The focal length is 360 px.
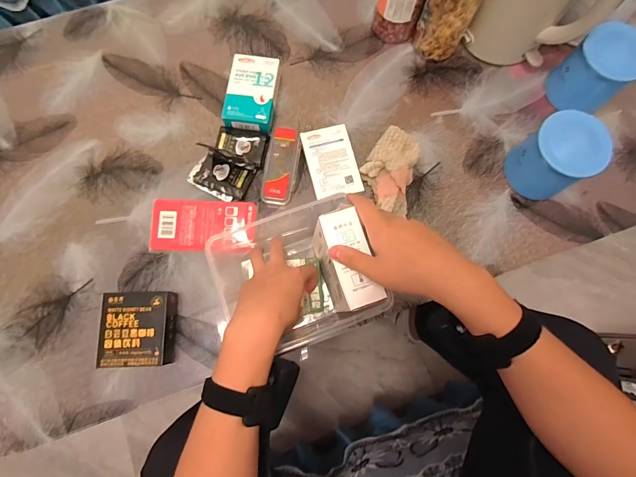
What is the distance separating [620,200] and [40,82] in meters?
1.00

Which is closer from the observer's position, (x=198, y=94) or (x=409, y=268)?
(x=409, y=268)

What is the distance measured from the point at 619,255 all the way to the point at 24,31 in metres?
1.53

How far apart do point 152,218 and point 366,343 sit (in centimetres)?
65.0

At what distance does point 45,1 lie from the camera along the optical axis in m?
1.01

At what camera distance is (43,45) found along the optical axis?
0.64 meters

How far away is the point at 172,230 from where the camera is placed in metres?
0.55

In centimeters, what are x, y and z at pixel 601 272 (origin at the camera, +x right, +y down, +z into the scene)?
(82.9, 10.1, 104.6)

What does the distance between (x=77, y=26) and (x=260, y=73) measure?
0.36 meters

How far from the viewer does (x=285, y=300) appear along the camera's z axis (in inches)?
15.08

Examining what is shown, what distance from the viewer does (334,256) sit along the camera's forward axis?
0.40 metres

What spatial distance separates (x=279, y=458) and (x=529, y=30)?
3.062ft

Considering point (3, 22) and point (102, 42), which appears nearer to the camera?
point (102, 42)

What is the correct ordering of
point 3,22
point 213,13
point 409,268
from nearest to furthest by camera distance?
1. point 409,268
2. point 213,13
3. point 3,22

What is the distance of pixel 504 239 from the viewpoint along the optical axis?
1.896ft

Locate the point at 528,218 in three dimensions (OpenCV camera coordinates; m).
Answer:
(0.341, -0.032, 0.580)

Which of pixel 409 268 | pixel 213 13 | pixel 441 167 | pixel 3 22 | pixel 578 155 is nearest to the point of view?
pixel 409 268

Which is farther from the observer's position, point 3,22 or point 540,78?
point 3,22

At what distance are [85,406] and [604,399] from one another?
61.7cm

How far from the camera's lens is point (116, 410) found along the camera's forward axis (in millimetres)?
509

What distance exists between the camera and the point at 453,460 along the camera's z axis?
557mm

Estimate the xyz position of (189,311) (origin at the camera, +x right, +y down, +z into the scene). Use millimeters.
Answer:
(-194, 110, 540)

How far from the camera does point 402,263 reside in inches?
14.04
